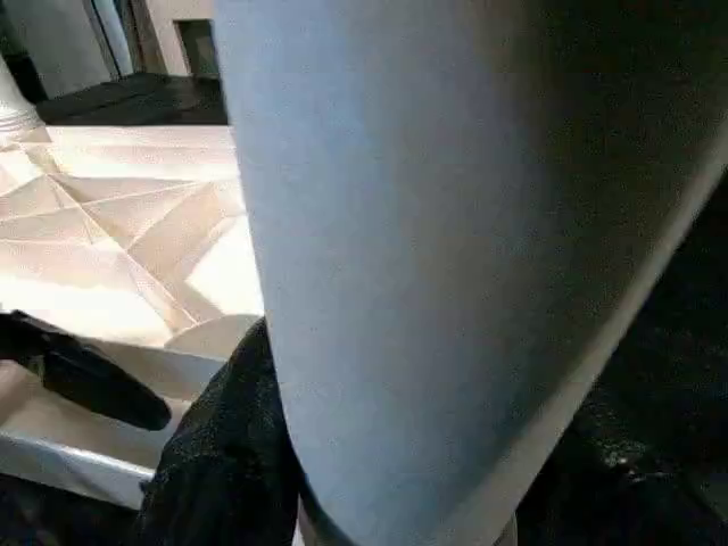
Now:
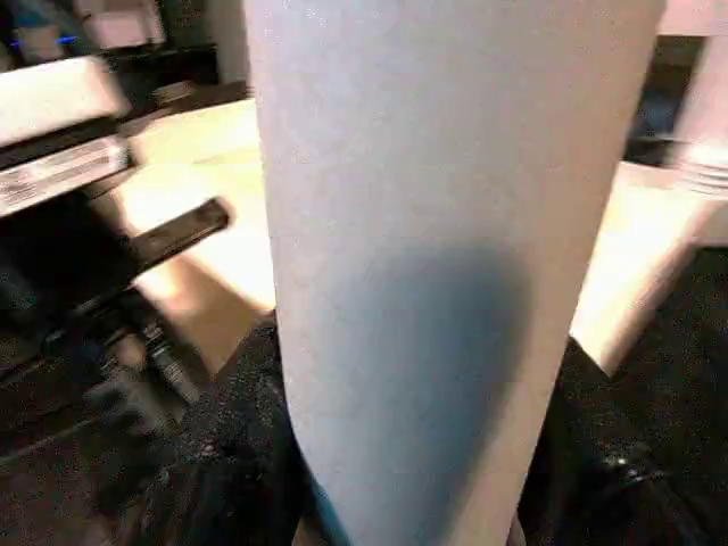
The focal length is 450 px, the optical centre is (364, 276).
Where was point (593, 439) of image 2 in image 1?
on the gripper
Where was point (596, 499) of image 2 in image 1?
on the gripper
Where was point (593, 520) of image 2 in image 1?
on the gripper
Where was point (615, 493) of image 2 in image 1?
on the gripper
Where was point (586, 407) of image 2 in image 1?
on the gripper
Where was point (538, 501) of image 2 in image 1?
on the gripper
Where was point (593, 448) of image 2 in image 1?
on the gripper
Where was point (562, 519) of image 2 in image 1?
on the gripper
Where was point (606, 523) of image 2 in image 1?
on the gripper
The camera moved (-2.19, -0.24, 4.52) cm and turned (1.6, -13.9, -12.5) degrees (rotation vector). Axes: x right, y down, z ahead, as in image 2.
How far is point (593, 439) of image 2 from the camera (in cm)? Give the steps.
In image 1: it moves with the camera, so can't triangulate
Depth ~ 6.4 cm
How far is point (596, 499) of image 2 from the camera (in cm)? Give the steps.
In image 1: it moves with the camera, so can't triangulate
Depth ~ 6.2 cm
